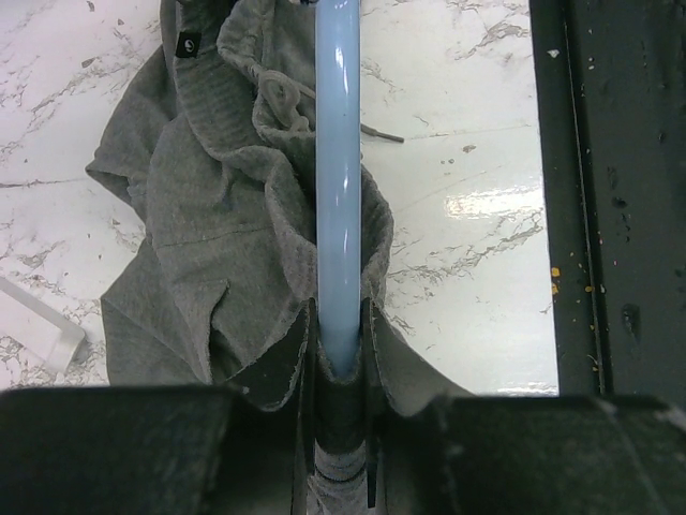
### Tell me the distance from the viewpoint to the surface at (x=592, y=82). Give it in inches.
10.9 in

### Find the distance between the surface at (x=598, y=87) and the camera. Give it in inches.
10.9 in

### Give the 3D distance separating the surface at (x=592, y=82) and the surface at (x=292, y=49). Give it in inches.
8.1 in

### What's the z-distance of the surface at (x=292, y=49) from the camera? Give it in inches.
11.6 in

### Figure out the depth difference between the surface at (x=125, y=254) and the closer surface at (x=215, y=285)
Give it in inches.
4.1 in

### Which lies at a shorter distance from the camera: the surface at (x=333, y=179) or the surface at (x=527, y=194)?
the surface at (x=333, y=179)

